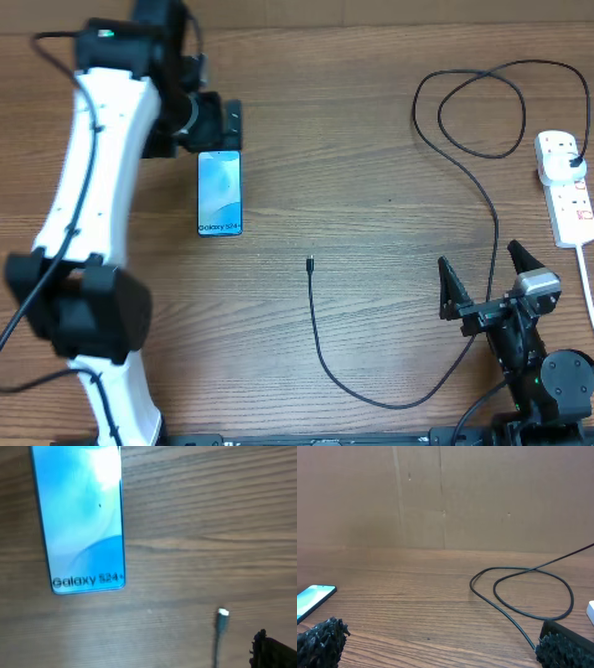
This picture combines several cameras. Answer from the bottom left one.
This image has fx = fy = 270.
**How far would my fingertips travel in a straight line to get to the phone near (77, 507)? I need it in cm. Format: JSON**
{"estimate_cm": 17}

